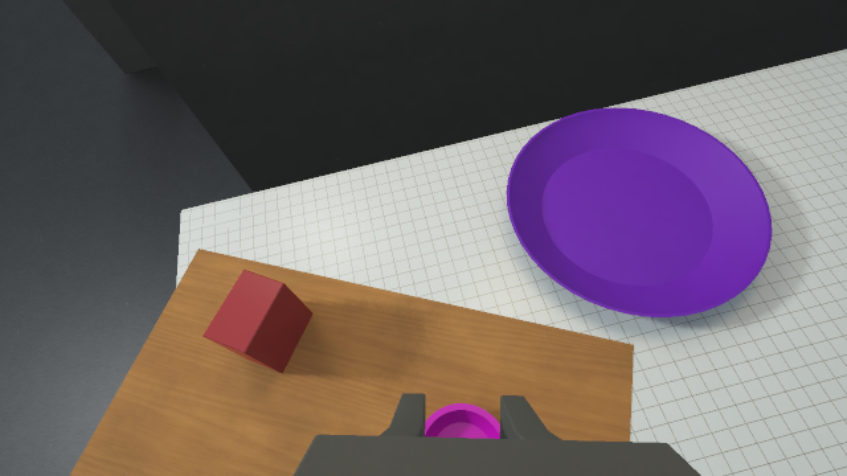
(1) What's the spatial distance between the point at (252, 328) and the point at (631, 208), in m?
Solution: Around 0.371 metres
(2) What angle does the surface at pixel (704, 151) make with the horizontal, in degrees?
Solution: Around 34°
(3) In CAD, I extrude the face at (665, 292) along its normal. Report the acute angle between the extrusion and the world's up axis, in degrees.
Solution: Around 30°
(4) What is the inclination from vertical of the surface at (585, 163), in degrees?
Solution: Around 90°
